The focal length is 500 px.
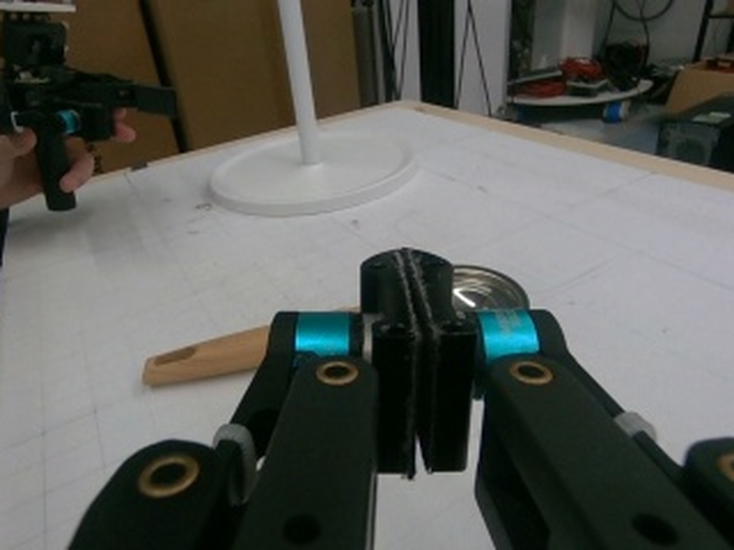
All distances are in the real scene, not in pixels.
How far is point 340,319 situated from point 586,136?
9.070 ft

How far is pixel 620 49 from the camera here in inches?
114.38

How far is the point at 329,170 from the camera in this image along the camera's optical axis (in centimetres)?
47.7

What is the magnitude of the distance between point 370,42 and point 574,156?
6.462 ft

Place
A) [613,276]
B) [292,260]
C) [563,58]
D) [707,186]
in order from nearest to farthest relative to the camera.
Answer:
[613,276]
[292,260]
[707,186]
[563,58]

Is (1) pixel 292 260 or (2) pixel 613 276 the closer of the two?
(2) pixel 613 276

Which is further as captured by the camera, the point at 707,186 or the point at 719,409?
the point at 707,186

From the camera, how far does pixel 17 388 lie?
0.26 meters

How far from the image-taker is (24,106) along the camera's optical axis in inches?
13.73

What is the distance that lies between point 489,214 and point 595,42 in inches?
128.59

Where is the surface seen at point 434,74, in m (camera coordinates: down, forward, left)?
(-0.590, 1.469, -0.197)

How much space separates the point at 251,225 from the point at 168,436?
220 mm

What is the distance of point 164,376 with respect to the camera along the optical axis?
0.810 ft

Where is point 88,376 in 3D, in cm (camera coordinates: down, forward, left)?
(5.6, 26.5, 15.2)

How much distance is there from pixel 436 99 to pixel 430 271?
152.5 cm

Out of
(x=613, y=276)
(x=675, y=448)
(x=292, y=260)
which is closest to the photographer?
(x=675, y=448)

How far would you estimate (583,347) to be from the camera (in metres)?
0.25

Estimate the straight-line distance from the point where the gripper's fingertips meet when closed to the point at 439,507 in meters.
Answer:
0.10

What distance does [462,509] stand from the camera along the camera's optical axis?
7.05 inches

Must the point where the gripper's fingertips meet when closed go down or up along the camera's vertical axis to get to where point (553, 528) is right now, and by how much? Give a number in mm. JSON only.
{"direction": "down", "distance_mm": 20}

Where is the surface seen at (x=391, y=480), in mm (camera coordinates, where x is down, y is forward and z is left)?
(79, 192, -9)

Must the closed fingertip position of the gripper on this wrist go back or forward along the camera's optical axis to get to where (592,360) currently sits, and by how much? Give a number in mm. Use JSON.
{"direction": "forward", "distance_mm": 126}

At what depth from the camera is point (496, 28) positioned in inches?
91.83

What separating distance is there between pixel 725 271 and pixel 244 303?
284 millimetres

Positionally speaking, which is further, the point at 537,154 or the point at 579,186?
the point at 537,154

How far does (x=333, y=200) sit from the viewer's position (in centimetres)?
41.6

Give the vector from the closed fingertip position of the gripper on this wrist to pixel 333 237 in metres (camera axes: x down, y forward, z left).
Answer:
(-0.035, 0.267, 0.031)
